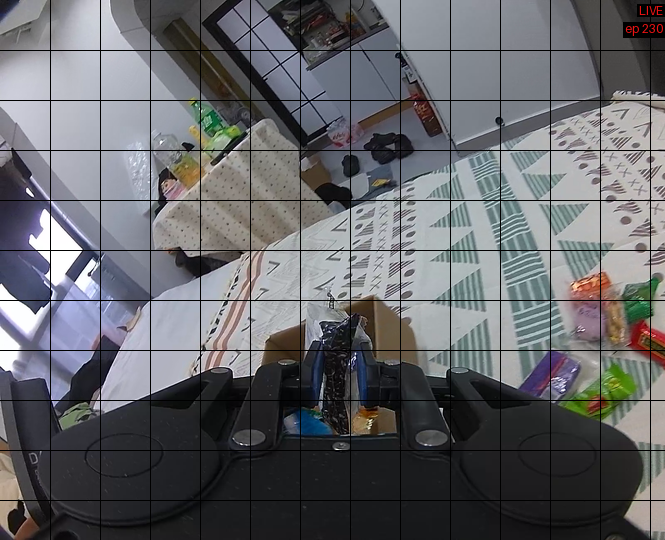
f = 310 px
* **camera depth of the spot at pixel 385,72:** 2.098 m.
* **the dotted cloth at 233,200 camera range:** 0.849 m.
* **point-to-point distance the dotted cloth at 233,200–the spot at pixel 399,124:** 1.712 m.
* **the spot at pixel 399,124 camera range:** 2.102 m.
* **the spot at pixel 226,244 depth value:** 0.952 m.
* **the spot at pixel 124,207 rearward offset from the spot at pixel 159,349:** 0.590 m.
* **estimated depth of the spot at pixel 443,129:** 1.544 m.
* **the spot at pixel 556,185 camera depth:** 0.362 m.
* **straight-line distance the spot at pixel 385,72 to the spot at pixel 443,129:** 0.998 m.
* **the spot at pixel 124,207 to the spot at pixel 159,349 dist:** 1.061 m.
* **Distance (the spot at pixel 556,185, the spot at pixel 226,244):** 0.906 m.
